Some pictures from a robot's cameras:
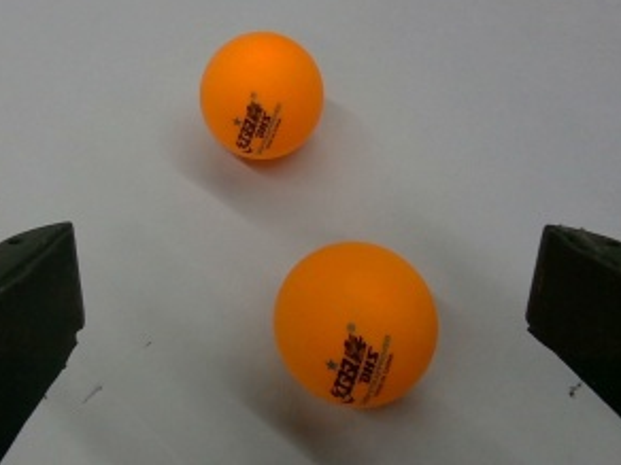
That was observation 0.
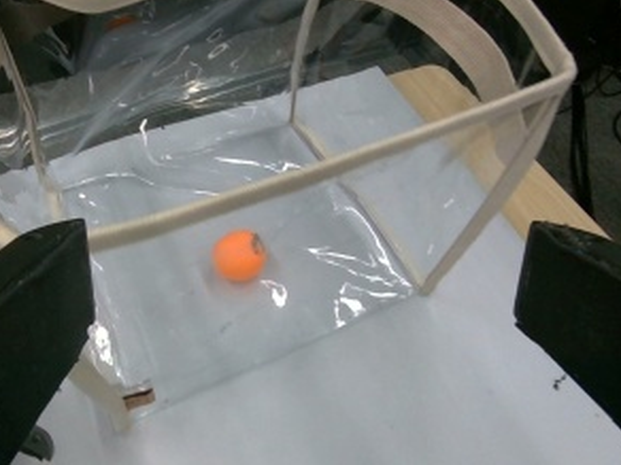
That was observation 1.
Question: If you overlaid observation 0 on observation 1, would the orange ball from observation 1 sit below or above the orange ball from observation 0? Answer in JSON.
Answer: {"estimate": "below"}

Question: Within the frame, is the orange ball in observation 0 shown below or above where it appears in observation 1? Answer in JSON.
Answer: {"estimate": "above"}

